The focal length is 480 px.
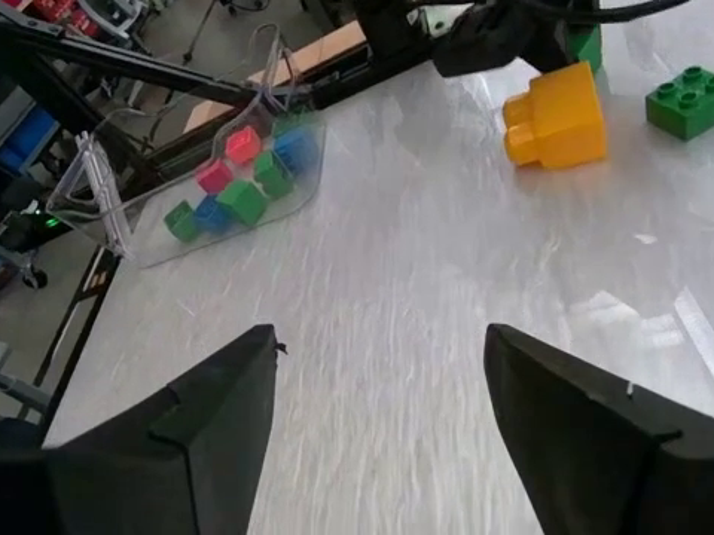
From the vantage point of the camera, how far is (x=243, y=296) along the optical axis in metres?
0.406

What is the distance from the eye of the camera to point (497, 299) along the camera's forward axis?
0.953 feet

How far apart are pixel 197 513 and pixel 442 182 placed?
1.118 ft

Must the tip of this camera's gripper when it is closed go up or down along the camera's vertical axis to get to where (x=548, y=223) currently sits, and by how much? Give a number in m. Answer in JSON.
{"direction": "up", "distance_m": 0.046}

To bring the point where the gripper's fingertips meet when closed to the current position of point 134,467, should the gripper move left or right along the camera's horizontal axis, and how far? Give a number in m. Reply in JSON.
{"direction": "left", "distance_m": 0.025}

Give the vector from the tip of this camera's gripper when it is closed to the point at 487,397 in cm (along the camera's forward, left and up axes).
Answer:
(14.8, -6.3, -5.0)

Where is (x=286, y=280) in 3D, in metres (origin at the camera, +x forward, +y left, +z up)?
(0.392, 0.058, -0.010)

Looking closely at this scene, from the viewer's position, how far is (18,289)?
2.870m

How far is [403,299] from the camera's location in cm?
32.3

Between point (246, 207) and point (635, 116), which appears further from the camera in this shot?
point (246, 207)

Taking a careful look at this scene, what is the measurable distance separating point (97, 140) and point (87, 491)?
627 millimetres

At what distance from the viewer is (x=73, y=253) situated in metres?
2.813

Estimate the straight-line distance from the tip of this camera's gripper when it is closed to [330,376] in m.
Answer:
0.210

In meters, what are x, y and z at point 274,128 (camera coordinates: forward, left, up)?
(0.401, 0.069, 0.116)

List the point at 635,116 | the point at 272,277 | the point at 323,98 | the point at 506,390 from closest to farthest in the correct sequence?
the point at 506,390 < the point at 635,116 < the point at 272,277 < the point at 323,98

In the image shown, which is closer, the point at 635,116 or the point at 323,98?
the point at 635,116

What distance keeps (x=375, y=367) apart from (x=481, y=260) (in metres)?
0.096

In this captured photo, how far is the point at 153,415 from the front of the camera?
0.208 feet

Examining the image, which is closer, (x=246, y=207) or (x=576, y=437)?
(x=576, y=437)

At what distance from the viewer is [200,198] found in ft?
1.424

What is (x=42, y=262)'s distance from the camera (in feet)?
9.709

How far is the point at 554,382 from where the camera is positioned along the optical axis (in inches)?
3.15

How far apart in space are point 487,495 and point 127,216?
411 millimetres

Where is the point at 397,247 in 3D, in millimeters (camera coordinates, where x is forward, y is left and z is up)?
(355, -29, 15)

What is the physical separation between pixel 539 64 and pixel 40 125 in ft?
11.096

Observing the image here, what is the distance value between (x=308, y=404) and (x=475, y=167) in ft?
0.693

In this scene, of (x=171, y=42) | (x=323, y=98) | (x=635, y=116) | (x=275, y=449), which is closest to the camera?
(x=275, y=449)
